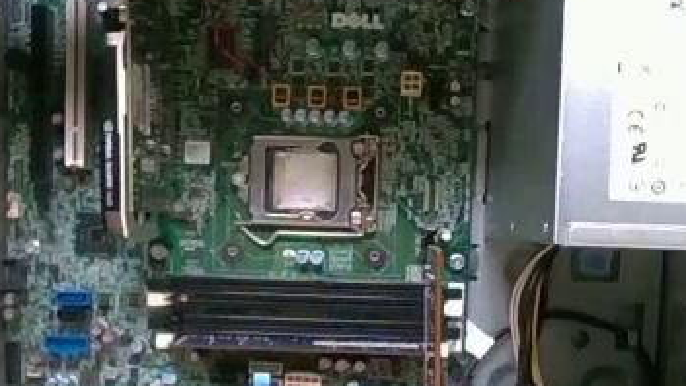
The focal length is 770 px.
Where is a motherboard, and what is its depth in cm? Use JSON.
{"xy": [244, 141], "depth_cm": 40.2}
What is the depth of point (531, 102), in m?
0.312
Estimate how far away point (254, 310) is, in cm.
40.3
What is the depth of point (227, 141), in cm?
40.3
